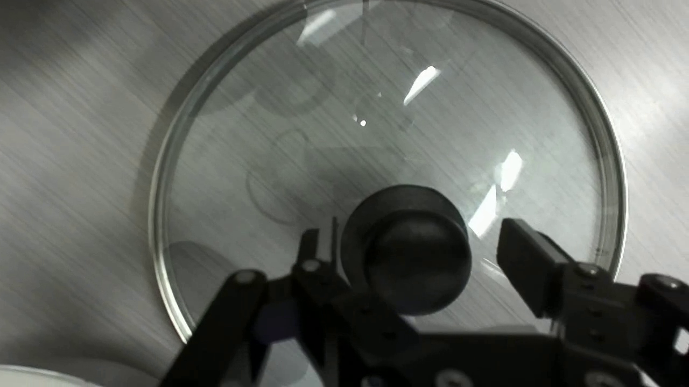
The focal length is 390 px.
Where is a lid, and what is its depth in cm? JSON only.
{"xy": [362, 97], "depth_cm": 20.3}
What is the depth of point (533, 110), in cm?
21.0
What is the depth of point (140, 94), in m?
0.196
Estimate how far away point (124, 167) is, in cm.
20.1
